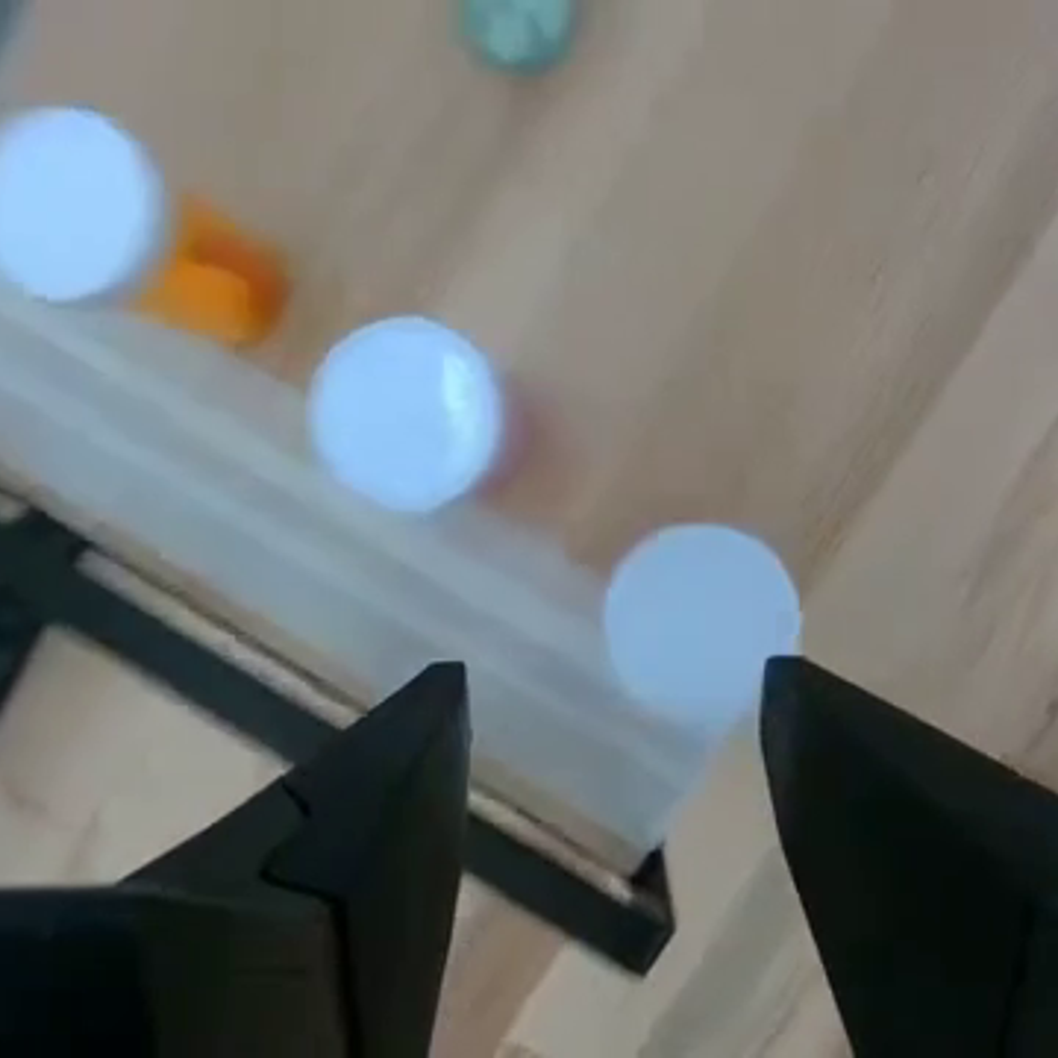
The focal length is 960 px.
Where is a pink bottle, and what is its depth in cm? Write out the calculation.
Location: (412, 412)
Edge pixels: (317, 368), (499, 458)
Size in pixels = √((499 − 317)² + (458 − 368)²) = 203 px
Real size ≈ 2.7 cm
Depth = focal length × real size / size in pixels = 960 × 2.7 / 203 = 12.8 cm
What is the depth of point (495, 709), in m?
0.192
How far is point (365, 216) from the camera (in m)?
0.187
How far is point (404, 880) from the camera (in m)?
0.073
